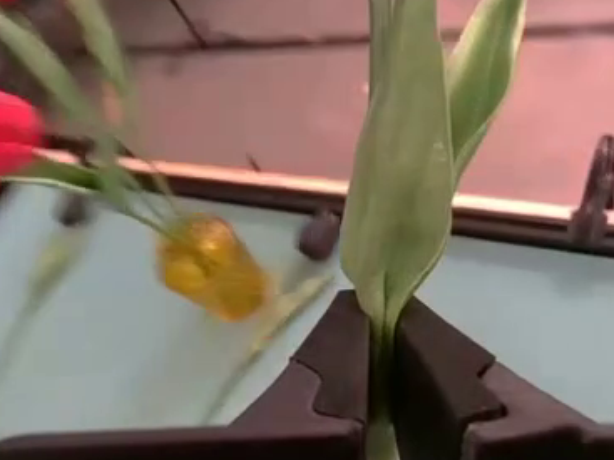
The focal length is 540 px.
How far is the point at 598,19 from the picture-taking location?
67.57 inches

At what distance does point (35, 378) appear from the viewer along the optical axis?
56.0 cm

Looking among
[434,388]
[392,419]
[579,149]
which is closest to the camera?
[434,388]

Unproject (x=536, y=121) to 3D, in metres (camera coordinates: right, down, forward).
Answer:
(0.686, -0.326, 1.584)

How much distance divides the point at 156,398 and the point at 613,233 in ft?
1.300

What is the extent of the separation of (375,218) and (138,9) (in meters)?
3.583

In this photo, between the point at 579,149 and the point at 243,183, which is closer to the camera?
the point at 243,183

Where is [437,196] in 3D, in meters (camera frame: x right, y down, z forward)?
(0.023, -0.006, 0.096)

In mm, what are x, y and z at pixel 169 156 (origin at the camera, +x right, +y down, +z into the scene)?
(-556, -302, 2250)

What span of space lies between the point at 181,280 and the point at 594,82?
155.9 cm

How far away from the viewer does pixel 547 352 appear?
36.8 centimetres

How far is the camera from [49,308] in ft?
2.006

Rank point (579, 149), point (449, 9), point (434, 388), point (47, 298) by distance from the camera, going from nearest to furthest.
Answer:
point (434, 388)
point (47, 298)
point (579, 149)
point (449, 9)

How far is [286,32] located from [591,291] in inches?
90.49

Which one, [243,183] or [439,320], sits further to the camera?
[243,183]

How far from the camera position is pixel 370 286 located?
9.8 cm

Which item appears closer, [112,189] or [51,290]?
[112,189]

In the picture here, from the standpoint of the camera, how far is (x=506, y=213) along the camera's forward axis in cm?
43.2

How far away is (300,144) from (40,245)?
135.3 centimetres

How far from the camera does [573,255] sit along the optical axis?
15.74 inches

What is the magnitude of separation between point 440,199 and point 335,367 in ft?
0.129

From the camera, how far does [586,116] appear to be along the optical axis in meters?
1.514

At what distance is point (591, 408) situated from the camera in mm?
337
